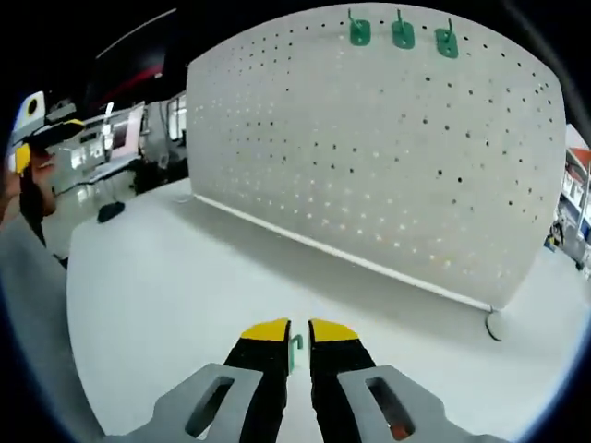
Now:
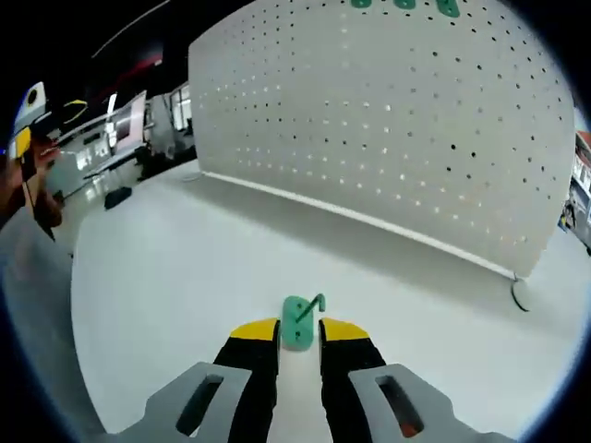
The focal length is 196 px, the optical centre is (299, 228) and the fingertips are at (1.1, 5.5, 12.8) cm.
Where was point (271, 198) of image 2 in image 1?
[259, 231]
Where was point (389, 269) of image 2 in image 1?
[366, 307]
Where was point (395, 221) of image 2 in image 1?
[377, 260]
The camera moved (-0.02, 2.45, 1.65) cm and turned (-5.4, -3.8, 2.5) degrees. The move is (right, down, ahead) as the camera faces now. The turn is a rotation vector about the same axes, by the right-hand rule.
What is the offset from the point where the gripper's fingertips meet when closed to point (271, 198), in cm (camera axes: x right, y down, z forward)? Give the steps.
Match in image 1: (259, 231)
Lens distortion: small
Corrected for the turn = (259, 231) rotated by (5.4, 3.8, -2.5) degrees = (272, 214)
Shift in y = 214 − 198 = 16 px
Pixels from centre = 214 − 228 = -14 px
Depth = (focal length × move down − pixels from centre × move ahead) ÷ shift = (196 × 2.45 − (-14) × 1.65) ÷ 16 = (480.2 − (-23.1)) ÷ 16 = 503.3 ÷ 16 = 31.5 cm
Right of the camera = (x − centre x) × depth ÷ focal length = (271 − 299) × 31.5 ÷ 196 = -4.5 cm
Down from the camera = (y − centre y) × depth ÷ focal length = (198 − 228) × 31.5 ÷ 196 = -4.8 cm
Offset = (right, down, depth) − fingertips = (-4.5, -4.8, 31.5) − (1.1, 5.5, 12.8) = (-5.6, -10.3, 18.7) cm
Between the fingers? no
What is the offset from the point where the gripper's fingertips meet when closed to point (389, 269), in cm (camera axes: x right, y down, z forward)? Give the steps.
Match in image 1: (366, 307)
Lens distortion: too large to triangulate
Depth ≈ 18.4 cm
Right of the camera ≈ 9.3 cm
Down from the camera ≈ 4.3 cm
Offset = (right, down, depth) − fingertips = (9.3, 4.3, 18.4) − (1.1, 5.5, 12.8) = (8.2, -1.2, 5.6) cm
Between the fingers? no
